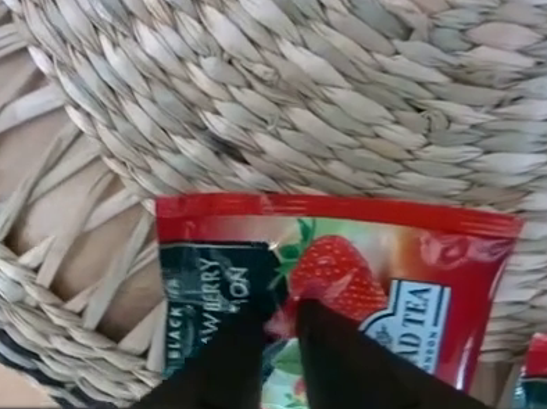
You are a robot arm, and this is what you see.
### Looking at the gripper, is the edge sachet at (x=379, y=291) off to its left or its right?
Pretty sure it's right.

